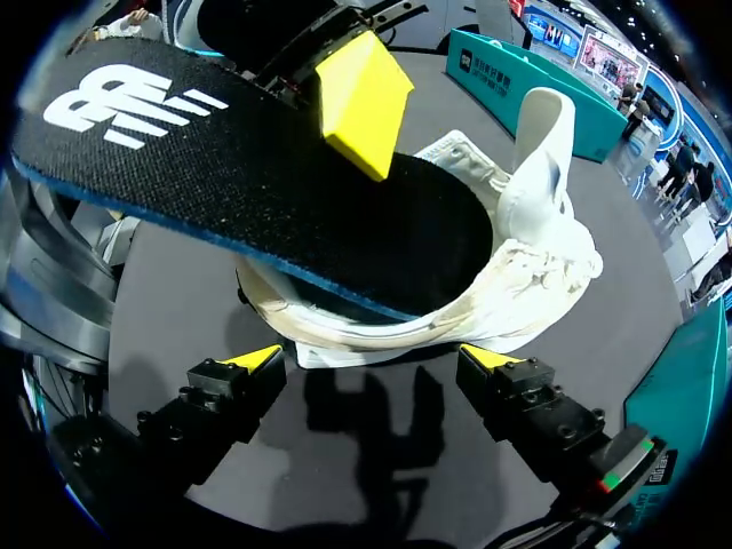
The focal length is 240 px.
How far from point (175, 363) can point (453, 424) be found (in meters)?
0.248

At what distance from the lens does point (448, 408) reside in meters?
0.151

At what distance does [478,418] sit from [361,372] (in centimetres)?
10.0

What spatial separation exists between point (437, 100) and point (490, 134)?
13.5 cm

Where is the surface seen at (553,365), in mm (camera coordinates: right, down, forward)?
(164, 92, 159)

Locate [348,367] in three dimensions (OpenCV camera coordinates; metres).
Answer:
(-0.017, 0.077, 0.168)

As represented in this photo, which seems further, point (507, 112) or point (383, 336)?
point (507, 112)

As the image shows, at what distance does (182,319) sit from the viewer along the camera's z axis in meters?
0.180

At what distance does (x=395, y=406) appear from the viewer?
0.154 m

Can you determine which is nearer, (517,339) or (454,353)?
(517,339)

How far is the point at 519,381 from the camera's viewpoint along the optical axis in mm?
64

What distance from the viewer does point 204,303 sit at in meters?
0.189

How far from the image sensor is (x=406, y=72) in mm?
463

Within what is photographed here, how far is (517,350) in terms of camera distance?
169mm

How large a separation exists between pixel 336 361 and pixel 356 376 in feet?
0.071

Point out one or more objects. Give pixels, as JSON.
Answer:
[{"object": "shoe", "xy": [538, 253]}, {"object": "insole", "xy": [230, 172]}]

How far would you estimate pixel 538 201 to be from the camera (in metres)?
0.069
